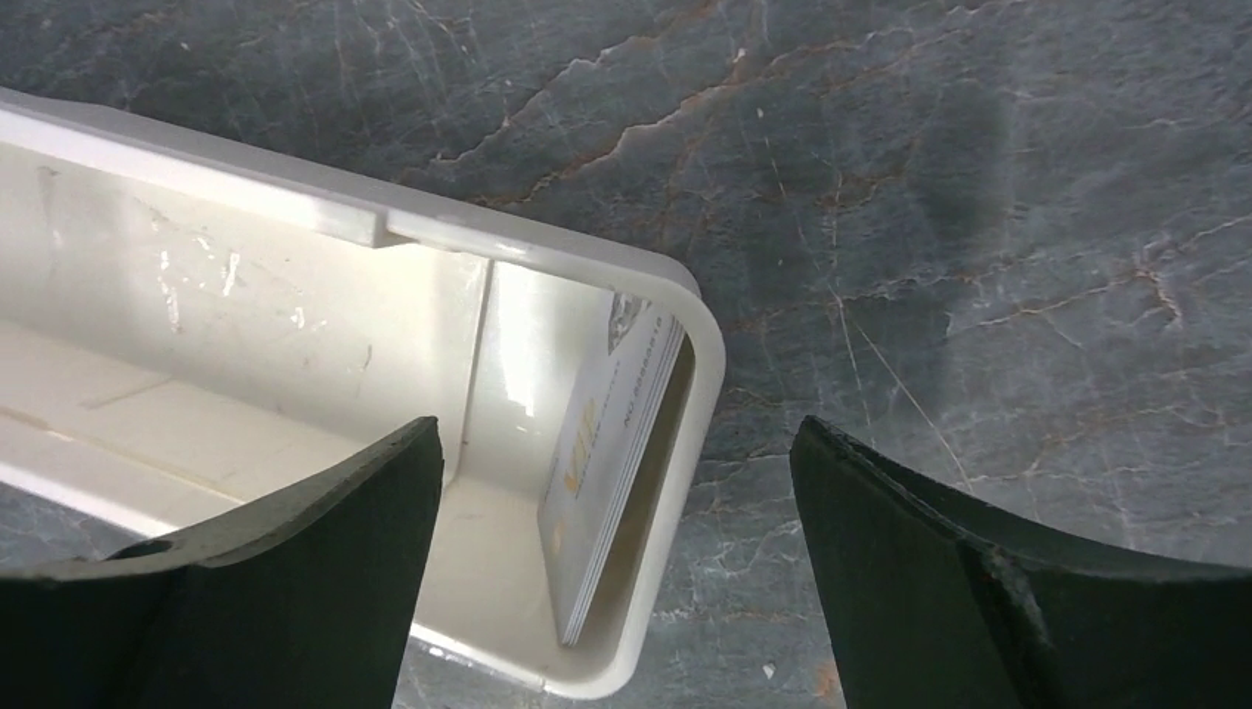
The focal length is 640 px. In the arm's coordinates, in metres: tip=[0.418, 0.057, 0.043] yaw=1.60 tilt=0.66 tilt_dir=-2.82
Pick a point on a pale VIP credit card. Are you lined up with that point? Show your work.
Pale VIP credit card: pixel (637, 333)
Going straight down, the gripper lands at: (615, 428)
Gap right in the image ≈ 0.005 m
Gap up in the image ≈ 0.023 m
Image right, in the arm's axes = (cos(yaw), sin(yaw)) = (cos(1.60), sin(1.60)) = (-0.029, 1.000)
Image up, in the arm's axes = (-sin(yaw), cos(yaw)) = (-1.000, -0.029)
Move = gap right · image right + gap up · image up = 0.005 · (-0.029, 1.000) + 0.023 · (-1.000, -0.029) = (-0.023, 0.004) m
Target = tip + move = (0.418, 0.057) + (-0.023, 0.004) = (0.395, 0.061) m
Length of the move = √((-0.023)² + 0.004²) = 0.023 m
Lined up (within 0.02 m)? 0.023 ≥ 0.02, so no
